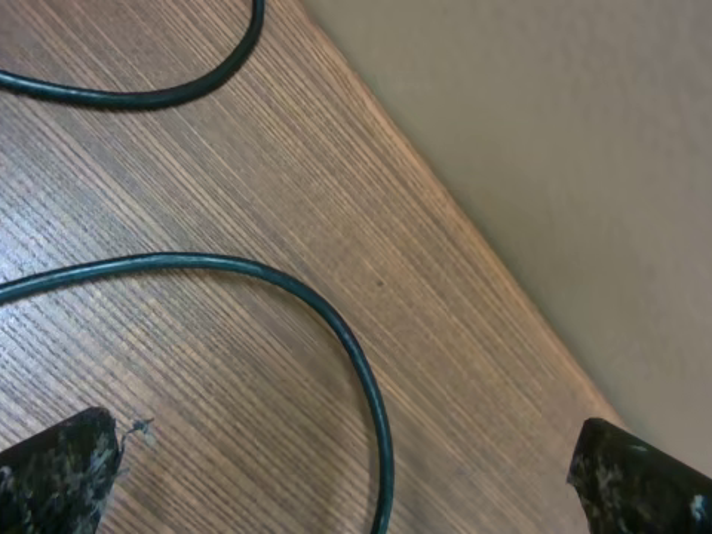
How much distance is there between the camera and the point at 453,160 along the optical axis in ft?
0.77

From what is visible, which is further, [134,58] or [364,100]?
[364,100]

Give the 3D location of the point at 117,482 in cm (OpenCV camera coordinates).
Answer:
(-7.9, 7.2, 15.7)

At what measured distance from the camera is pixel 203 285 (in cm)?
18.4

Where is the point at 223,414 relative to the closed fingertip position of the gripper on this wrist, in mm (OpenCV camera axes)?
(-48, 21, 82)

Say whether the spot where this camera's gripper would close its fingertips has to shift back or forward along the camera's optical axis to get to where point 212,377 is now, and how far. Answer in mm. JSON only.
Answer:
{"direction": "forward", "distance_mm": 83}

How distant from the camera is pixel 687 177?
0.17 meters

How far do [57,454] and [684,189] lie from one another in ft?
0.67

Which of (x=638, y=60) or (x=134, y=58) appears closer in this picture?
(x=638, y=60)

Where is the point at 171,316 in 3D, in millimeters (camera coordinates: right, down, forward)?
(-68, 18, 176)

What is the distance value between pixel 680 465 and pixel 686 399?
206 millimetres

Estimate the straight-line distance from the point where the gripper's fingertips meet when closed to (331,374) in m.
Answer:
0.11

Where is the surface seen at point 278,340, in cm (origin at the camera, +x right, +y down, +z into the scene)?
(-3.1, 2.9, 19.3)

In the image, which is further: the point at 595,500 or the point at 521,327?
the point at 521,327

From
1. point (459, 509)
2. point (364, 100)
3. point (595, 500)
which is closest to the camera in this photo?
point (595, 500)

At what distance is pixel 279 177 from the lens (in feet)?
0.69

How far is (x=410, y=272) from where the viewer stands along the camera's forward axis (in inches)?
9.09

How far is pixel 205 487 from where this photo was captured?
0.17 m

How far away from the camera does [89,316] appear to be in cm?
16.4

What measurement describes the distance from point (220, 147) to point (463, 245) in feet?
0.42

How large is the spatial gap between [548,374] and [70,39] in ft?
0.88

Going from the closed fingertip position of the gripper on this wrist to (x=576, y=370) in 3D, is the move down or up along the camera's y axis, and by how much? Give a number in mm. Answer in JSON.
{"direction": "down", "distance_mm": 24}

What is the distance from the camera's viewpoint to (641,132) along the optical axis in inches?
6.73

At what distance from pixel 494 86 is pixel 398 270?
89 mm

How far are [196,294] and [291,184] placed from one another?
0.209 feet

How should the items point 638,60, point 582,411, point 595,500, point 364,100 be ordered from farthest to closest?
point 582,411 > point 364,100 > point 638,60 > point 595,500

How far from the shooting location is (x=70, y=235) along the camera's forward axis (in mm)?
166
